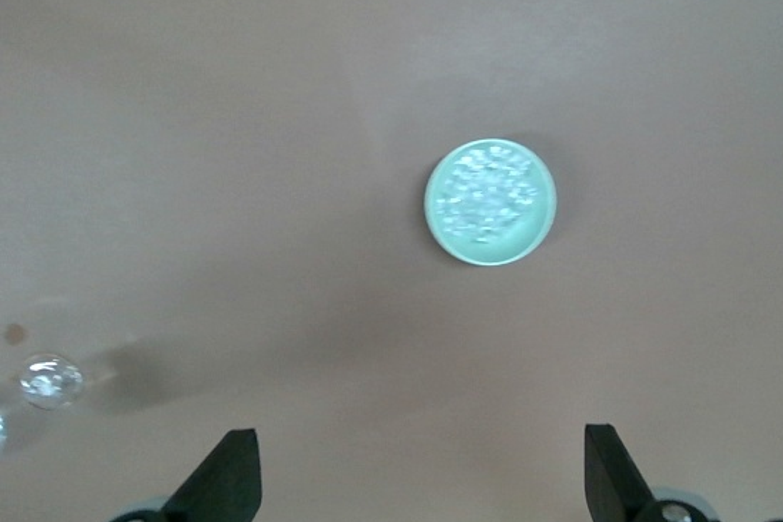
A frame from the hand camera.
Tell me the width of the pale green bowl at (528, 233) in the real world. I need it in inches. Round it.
5 inches
